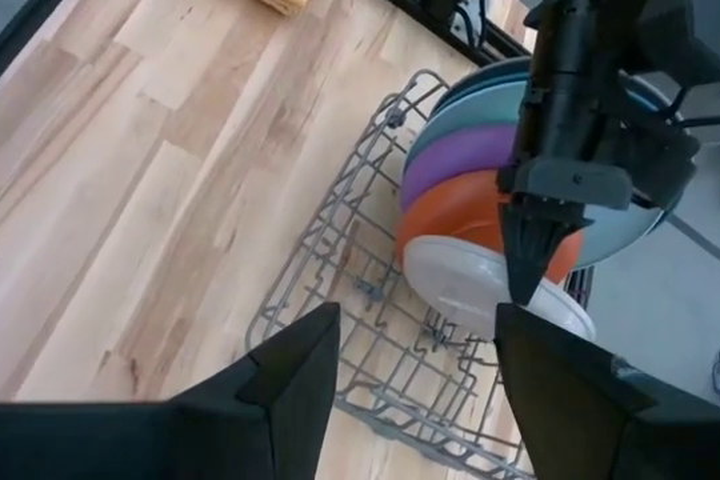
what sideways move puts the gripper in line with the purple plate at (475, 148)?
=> 3 in right
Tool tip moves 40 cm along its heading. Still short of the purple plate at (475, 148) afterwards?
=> No
